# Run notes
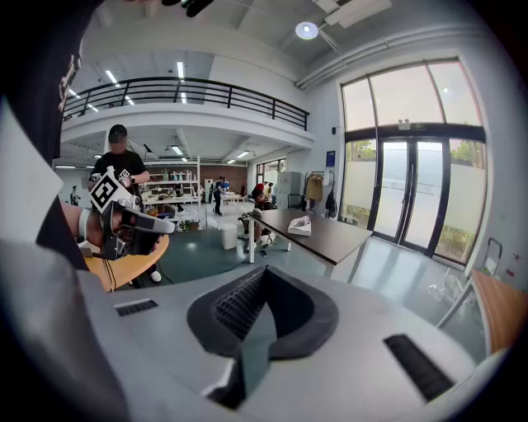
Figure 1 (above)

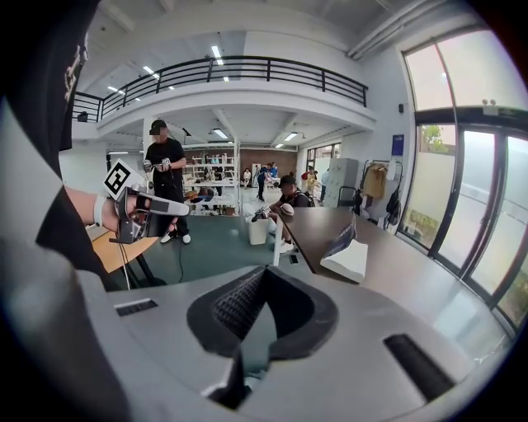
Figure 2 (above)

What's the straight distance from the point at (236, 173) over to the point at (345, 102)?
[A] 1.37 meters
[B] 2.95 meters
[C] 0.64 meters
B

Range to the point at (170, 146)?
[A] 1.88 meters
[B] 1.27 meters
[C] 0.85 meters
B

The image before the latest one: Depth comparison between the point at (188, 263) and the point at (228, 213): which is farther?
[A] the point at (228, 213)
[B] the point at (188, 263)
A

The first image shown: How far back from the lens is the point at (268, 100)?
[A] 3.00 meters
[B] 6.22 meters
A

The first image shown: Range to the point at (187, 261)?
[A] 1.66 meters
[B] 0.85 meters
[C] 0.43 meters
A

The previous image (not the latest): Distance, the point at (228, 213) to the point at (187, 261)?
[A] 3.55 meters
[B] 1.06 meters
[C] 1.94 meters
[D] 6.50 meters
A

